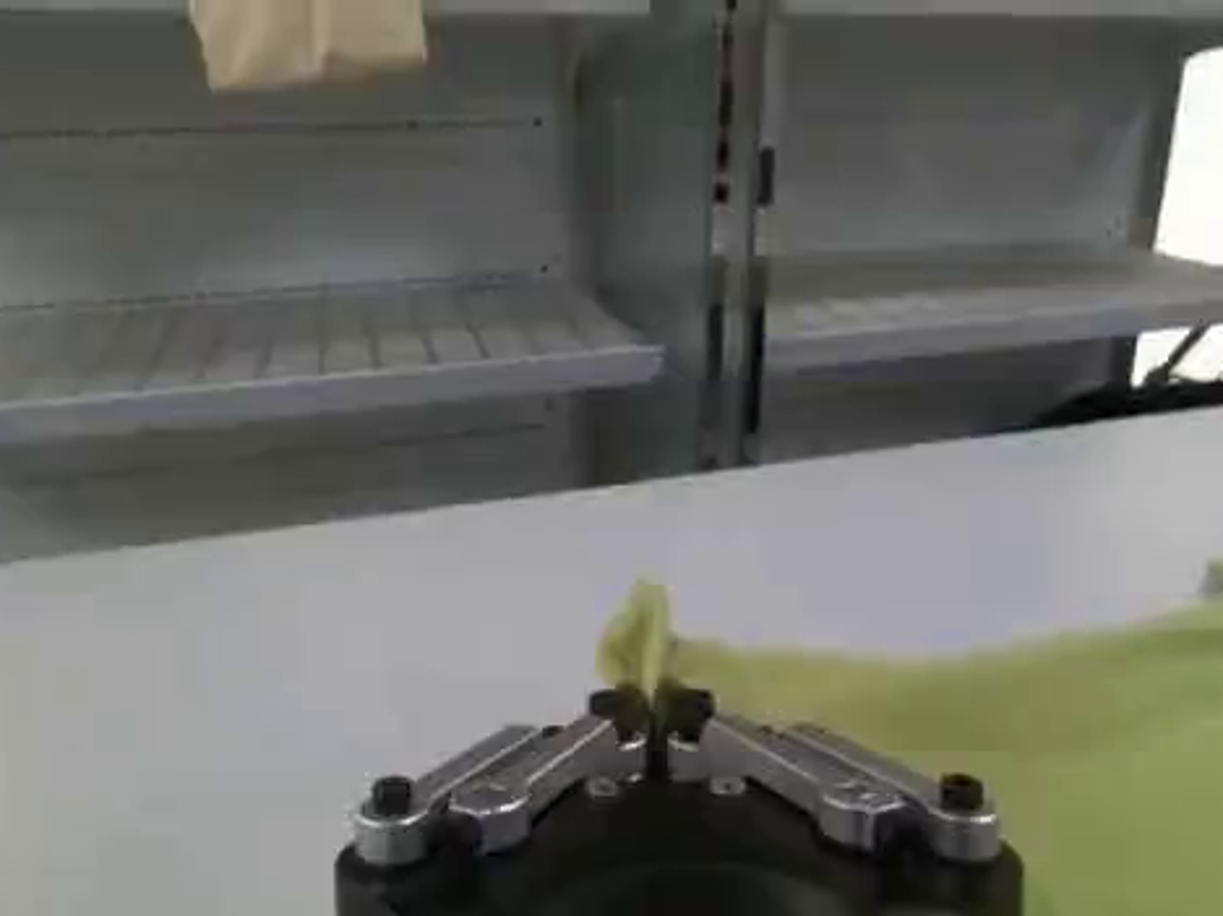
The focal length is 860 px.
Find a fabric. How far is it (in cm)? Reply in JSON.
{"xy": [249, 61], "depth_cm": 72.8}
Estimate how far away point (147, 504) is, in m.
1.186
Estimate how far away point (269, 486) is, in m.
1.220
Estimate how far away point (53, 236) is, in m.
1.063
